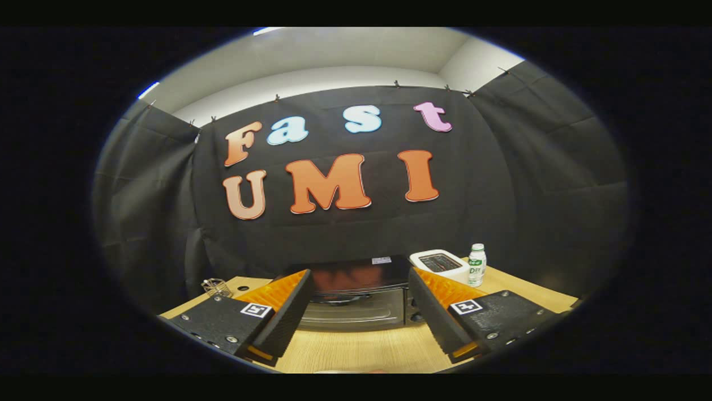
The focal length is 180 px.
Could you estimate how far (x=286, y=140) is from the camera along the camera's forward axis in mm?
924

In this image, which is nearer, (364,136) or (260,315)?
(260,315)

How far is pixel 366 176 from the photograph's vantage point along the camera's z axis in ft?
2.90

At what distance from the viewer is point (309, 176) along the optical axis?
0.89 metres

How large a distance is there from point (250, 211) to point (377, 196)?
2.307ft

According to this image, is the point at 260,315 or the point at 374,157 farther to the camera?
the point at 374,157

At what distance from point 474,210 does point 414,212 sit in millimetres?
366

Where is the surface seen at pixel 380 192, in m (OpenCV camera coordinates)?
(0.119, -0.046, 0.878)

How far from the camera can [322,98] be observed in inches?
37.64

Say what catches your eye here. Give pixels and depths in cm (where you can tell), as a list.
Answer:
- shut toaster oven [355, 297]: 36.8 cm
- pale room wall [310, 79]
- light ceiling [344, 47]

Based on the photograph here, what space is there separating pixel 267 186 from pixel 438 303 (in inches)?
39.05

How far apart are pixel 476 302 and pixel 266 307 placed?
11.3 centimetres

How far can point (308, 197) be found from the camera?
893 mm

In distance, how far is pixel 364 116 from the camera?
3.049 feet

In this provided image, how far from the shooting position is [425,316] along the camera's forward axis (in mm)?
91

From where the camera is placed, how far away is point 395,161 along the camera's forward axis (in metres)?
0.89

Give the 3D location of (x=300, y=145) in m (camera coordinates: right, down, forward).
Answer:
(-0.304, -0.344, 0.918)
